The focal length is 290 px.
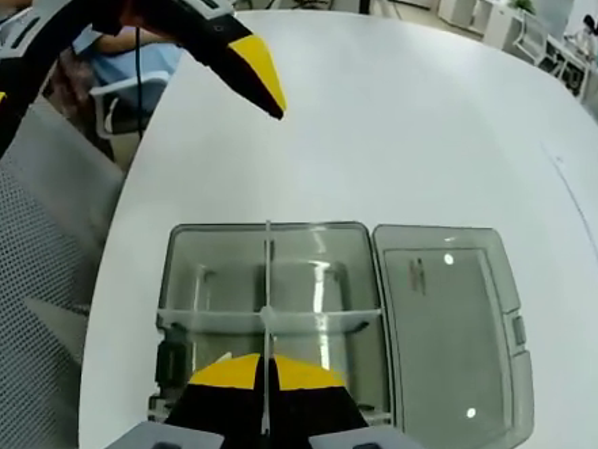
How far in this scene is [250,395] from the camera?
76mm

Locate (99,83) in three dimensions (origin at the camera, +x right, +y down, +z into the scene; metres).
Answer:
(-0.637, -0.474, 0.689)

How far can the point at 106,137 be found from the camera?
0.854m

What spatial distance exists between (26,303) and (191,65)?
0.381 metres

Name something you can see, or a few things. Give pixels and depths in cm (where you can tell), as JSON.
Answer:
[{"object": "thin clear divider", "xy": [266, 271]}, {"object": "box", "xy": [195, 251], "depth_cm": 16.8}]

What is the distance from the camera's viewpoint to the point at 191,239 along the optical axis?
160 millimetres

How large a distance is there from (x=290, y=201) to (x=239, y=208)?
0.137 feet

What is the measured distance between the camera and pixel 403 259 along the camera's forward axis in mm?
175

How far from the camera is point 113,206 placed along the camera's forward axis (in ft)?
0.748

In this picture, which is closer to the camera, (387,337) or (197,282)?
(387,337)

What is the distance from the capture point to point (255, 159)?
255mm

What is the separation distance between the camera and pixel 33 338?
5.13 inches

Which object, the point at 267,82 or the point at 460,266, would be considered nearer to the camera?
the point at 267,82

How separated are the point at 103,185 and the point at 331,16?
58.5 cm

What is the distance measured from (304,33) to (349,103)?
25.0 centimetres

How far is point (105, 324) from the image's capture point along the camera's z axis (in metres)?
0.163

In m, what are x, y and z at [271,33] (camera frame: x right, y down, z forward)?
(-0.040, -0.351, 0.440)

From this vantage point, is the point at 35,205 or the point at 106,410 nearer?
the point at 106,410
